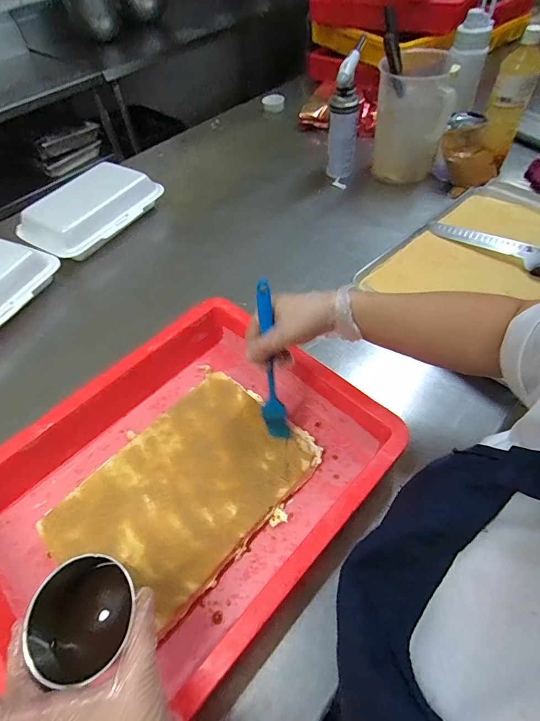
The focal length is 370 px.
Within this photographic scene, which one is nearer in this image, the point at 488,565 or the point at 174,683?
the point at 488,565

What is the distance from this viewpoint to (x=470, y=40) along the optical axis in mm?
846

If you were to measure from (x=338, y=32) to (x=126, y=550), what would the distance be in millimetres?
1422

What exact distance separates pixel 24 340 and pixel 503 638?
0.81 metres

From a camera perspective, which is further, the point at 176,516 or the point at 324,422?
the point at 324,422

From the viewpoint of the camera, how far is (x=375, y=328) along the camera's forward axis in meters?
0.41

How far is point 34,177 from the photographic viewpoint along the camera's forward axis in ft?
5.71

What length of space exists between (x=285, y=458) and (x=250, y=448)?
0.154ft

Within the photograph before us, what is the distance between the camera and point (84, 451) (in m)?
0.52

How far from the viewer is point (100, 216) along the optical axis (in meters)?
0.77

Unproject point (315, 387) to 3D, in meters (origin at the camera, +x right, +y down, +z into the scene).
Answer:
(0.061, 0.036, 0.493)

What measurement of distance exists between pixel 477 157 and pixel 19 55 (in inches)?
88.23

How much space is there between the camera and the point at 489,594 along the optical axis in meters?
0.20

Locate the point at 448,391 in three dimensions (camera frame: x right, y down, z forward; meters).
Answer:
(0.262, 0.046, 0.544)

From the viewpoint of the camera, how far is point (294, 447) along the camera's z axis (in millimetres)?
473

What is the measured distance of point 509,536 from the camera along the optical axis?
0.21m

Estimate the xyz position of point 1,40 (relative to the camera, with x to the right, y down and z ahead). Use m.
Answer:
(-1.273, -1.519, 1.759)

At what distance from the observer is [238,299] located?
78.5 centimetres

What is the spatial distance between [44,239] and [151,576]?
0.69 metres

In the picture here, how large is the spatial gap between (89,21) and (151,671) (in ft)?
8.37

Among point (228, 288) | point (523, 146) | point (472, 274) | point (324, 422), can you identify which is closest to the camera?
point (324, 422)

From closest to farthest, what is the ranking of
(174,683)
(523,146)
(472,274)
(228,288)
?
(174,683) < (472,274) < (228,288) < (523,146)

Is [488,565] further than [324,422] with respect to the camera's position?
No
